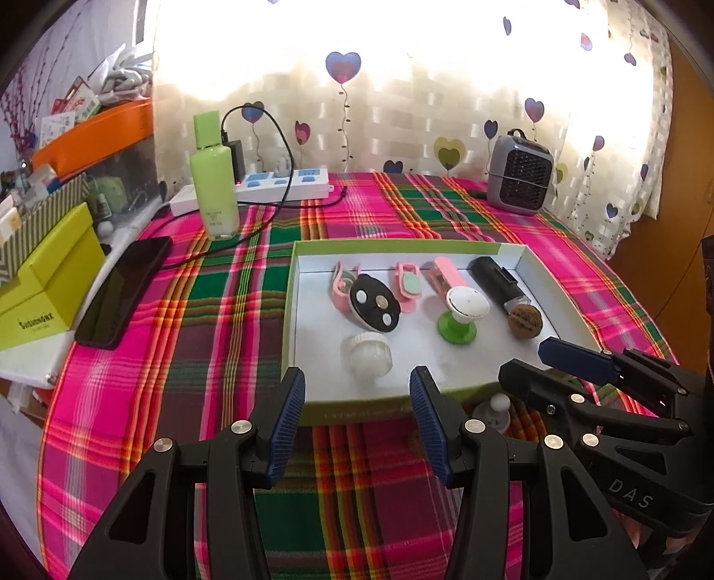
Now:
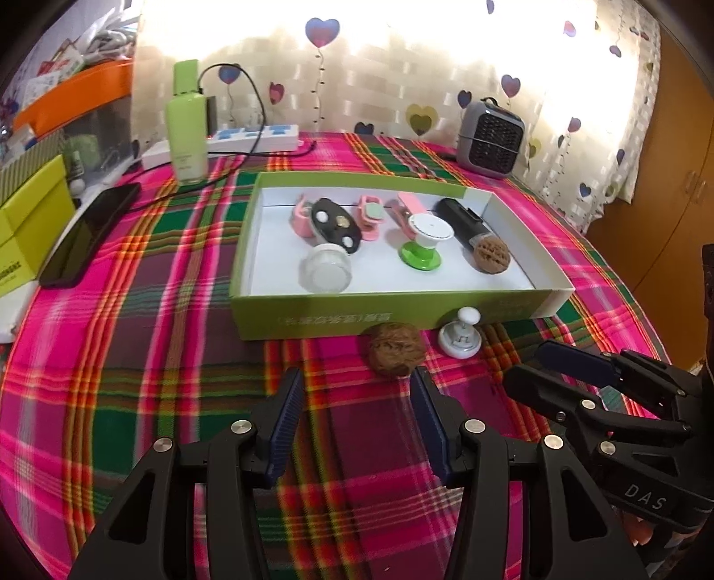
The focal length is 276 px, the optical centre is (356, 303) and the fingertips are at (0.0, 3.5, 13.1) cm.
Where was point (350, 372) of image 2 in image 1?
[390, 455]
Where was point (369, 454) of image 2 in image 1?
[405, 524]
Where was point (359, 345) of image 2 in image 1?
[399, 430]
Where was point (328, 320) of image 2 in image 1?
[372, 412]
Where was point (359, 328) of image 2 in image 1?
[399, 415]
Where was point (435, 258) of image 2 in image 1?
[470, 331]
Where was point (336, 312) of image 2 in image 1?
[379, 406]
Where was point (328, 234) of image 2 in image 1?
[367, 313]
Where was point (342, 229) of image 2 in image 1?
[382, 310]
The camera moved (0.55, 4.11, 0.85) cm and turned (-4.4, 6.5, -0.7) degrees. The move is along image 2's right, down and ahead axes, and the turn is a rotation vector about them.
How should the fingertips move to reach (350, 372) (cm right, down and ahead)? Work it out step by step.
Match in image 1: (390, 455)
Lens distortion: too large to triangulate
Depth ≈ 14.1 cm
Right of the camera = (x - centre x) × depth / focal length = (350 - 356) × 14.1 / 276 = -0.3 cm
Down from the camera = (y - centre y) × depth / focal length = (372 - 303) × 14.1 / 276 = 3.5 cm
Offset = (right, down, depth) - fingertips = (-0.3, 3.5, 14.1) - (0.0, 3.5, 13.1) = (-0.3, 0.0, 1.0) cm
Between the fingers? maybe
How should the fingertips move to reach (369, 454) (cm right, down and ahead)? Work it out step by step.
Match in image 1: (405, 524)
Lens distortion: too large to triangulate
Depth ≈ 11.4 cm
Right of the camera ≈ 0.6 cm
Down from the camera ≈ 7.0 cm
Offset = (right, down, depth) - fingertips = (0.6, 7.0, 11.4) - (0.0, 3.5, 13.1) = (0.6, 3.5, -1.7) cm
Between the fingers? no
